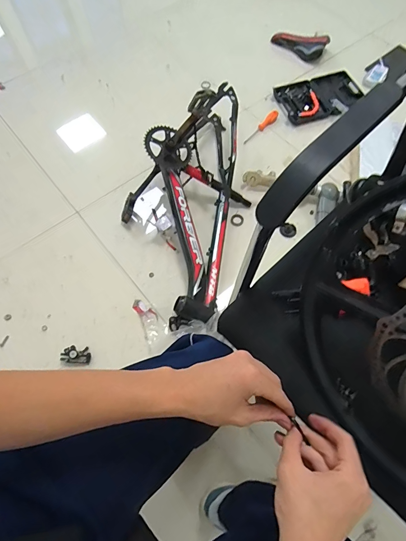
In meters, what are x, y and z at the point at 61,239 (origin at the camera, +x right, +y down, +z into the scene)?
(-0.480, -0.105, 1.160)

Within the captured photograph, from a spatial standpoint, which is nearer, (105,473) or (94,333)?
(105,473)

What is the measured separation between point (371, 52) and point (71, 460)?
1.92 m

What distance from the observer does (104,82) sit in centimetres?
154.8

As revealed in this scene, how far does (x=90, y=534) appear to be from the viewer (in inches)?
14.73

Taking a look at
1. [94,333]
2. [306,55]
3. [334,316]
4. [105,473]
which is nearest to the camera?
[105,473]

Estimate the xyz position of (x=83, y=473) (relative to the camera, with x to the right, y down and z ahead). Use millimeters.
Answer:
(-139, 237, 398)

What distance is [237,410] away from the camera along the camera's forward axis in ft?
1.17

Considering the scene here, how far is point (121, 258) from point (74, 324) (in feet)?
0.85

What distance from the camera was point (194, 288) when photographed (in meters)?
0.99

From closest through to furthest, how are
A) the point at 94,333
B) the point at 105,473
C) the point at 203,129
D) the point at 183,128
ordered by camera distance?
the point at 105,473
the point at 94,333
the point at 183,128
the point at 203,129

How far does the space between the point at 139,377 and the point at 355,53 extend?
177.8cm

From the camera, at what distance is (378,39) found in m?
1.62

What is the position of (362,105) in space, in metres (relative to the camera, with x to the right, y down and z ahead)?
(0.220, -0.227, 0.469)

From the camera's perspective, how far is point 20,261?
1.12 metres

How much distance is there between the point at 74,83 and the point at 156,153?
769mm

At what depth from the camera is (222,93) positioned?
126.5 centimetres

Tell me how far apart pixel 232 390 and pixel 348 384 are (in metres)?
0.28

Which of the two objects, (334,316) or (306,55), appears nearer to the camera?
(334,316)

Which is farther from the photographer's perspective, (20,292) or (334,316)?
(20,292)

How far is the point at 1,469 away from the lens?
14.83 inches

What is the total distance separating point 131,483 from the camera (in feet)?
1.34

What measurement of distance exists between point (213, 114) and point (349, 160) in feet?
1.84
